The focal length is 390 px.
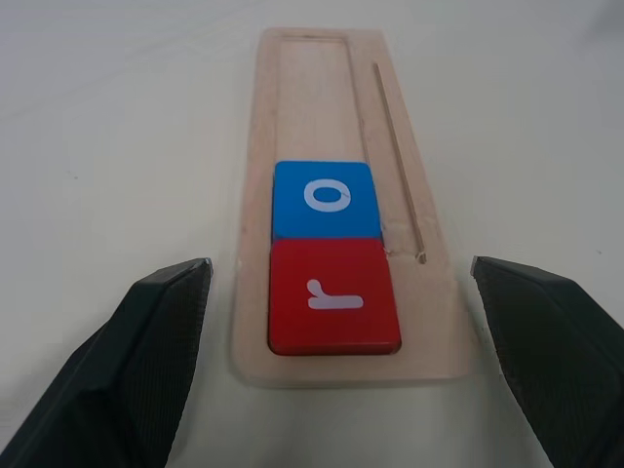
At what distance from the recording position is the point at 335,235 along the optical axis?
11.0 cm

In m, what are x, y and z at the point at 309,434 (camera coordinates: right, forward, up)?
(0.000, 0.089, -0.046)

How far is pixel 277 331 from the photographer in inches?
3.66

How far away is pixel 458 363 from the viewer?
9.7 cm

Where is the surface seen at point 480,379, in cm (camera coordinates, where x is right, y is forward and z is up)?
(4.3, 9.8, -3.6)

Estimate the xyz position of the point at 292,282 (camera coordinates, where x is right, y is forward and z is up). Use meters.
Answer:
(-0.005, 0.100, -0.011)

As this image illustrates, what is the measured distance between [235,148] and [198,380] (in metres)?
0.084

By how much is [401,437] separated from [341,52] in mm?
167

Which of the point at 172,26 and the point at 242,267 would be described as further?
the point at 172,26

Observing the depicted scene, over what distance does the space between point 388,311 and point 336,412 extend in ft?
0.090

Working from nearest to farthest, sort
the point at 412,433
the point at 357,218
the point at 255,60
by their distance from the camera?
the point at 412,433 < the point at 357,218 < the point at 255,60

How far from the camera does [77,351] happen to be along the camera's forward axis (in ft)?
0.211

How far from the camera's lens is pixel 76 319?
0.103 metres

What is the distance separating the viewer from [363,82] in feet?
0.554

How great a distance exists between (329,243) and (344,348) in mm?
29

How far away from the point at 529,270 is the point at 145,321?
8.1 centimetres

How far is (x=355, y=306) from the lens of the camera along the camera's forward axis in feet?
0.319

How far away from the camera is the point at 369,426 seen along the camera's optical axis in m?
0.091

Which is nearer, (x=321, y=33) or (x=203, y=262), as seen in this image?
(x=203, y=262)

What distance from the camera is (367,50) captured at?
0.185m

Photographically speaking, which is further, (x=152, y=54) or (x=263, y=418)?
(x=152, y=54)

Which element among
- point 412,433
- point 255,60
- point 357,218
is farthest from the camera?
point 255,60

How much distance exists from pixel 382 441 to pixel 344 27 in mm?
195
